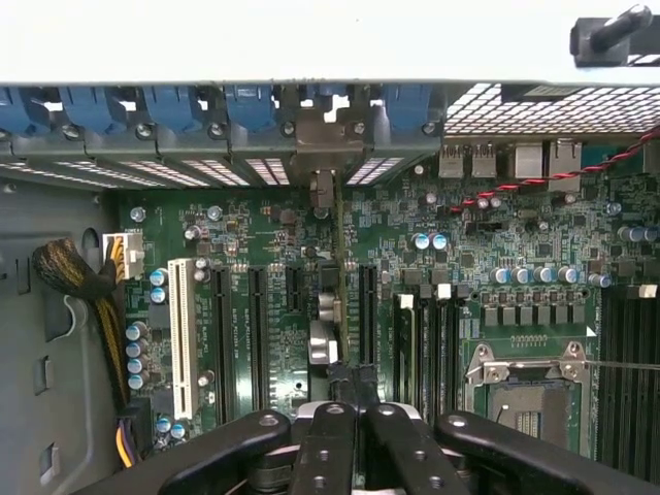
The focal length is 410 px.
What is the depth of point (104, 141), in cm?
11.4
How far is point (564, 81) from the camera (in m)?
0.080
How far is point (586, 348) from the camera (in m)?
0.239
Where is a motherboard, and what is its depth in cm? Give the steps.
Pixel: (470, 304)
Edges: (125, 300), (603, 308)
Size in the image = √((603 - 125)² + (308 - 300)²) = 478 px
Physical size ≈ 27.6 cm
Depth = focal length × physical size / size in the image = 410 × 27.6 / 478 = 23.7 cm
